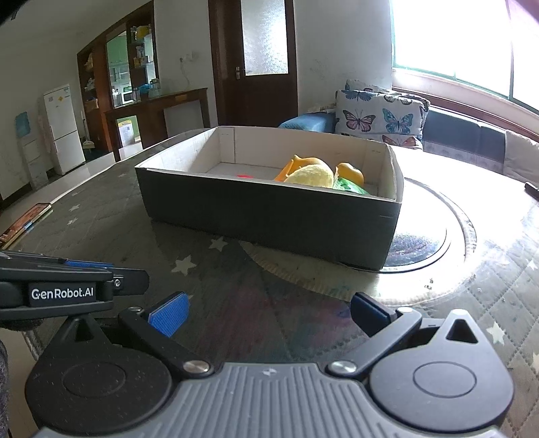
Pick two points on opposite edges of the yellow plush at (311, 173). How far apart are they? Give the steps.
Actual span ≈ 4.0 cm
Opposite edges: (293, 171), (333, 176)
Apparent span = √((333 - 293)² + (176 - 171)²) = 40 px
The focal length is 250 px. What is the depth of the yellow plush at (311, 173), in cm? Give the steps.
Distance from the camera = focal length × actual span / apparent span = 250 × 4.0 / 40 = 25.0 cm
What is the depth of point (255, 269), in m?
0.221
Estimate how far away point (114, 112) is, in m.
1.999
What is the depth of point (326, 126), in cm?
145.2
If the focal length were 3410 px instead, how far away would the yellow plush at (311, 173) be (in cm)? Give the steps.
Distance from the camera = focal length × actual span / apparent span = 3410 × 4.0 / 40 = 341.0 cm
